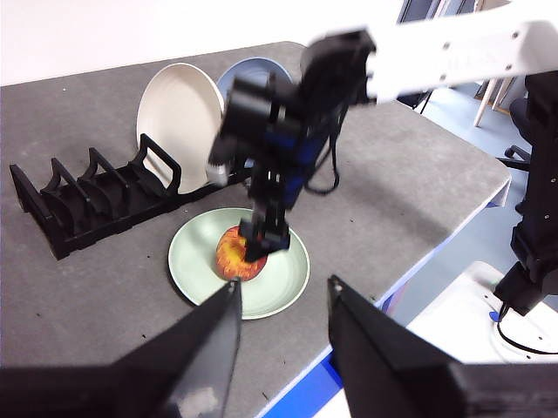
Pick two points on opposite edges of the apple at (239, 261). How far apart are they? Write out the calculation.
Real size: about 6.7 cm
Opposite edges: (219, 240), (254, 277)
Size in the image = sqrt((254 - 219)^2 + (277 - 240)^2) = 51 px
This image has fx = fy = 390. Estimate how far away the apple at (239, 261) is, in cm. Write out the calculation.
Distance from the camera = focal length * real size / size in the image = 390 * 6.7 / 51 = 51.2 cm
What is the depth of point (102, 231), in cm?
55.8
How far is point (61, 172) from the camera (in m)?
0.54
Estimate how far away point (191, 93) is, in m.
0.63
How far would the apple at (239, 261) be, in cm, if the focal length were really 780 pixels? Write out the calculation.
Distance from the camera = focal length * real size / size in the image = 780 * 6.7 / 51 = 102.5 cm
